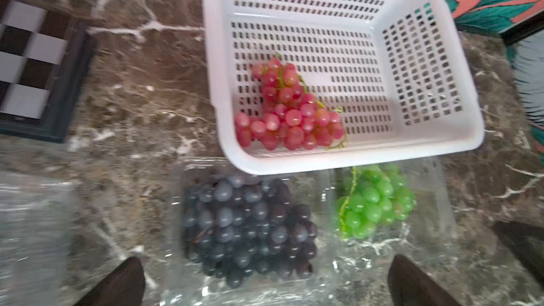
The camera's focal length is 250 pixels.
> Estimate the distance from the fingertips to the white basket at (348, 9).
roughly 17 inches
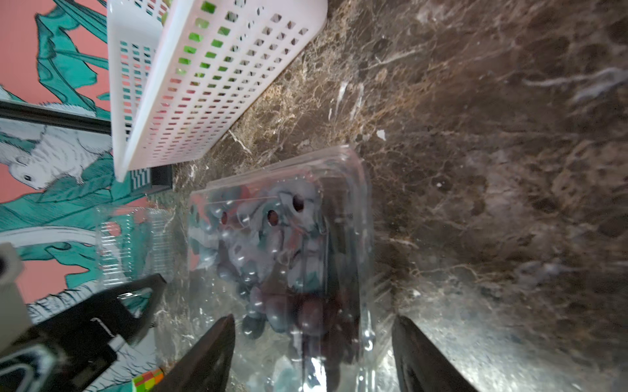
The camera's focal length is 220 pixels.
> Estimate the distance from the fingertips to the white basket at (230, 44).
roughly 7 inches
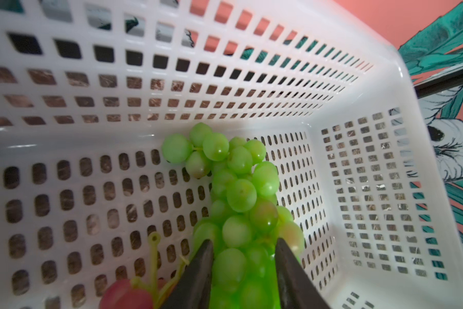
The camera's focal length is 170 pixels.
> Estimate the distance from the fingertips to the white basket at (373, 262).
roughly 8 inches
